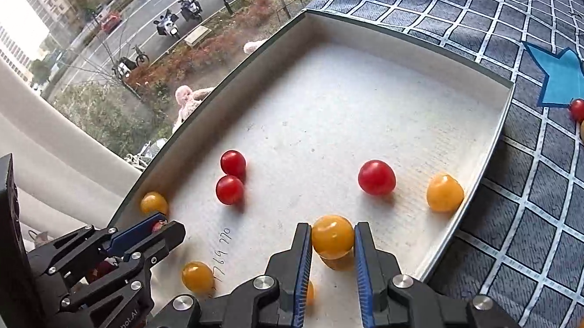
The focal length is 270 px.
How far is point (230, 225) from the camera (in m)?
0.185
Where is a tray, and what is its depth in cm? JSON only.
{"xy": [338, 92], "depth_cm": 22.3}
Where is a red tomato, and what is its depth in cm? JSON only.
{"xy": [377, 178], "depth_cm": 16.2}
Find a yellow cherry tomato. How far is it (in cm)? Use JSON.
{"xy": [444, 192], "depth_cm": 15.0}
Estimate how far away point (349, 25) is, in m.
0.228
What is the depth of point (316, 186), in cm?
18.7
